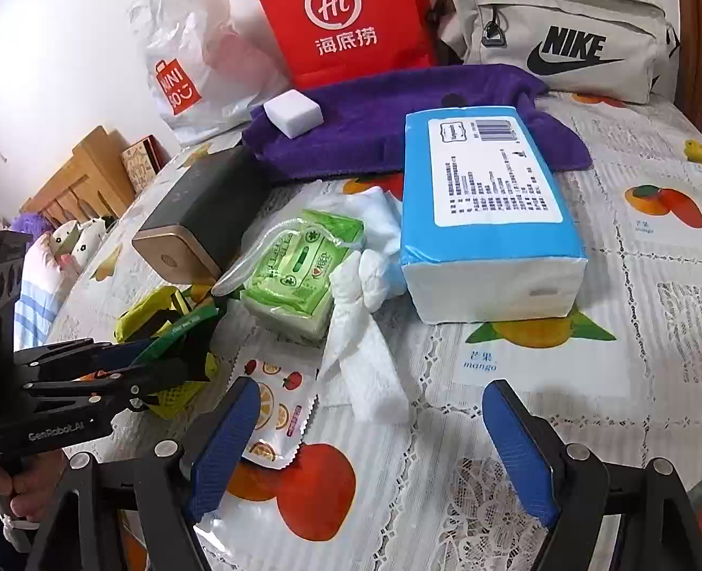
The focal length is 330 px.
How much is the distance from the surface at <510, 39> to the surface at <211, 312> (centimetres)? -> 45.8cm
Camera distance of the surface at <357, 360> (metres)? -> 0.168m
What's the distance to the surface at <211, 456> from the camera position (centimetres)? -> 7.5cm
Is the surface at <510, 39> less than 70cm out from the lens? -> Yes
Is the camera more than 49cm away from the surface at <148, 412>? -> No
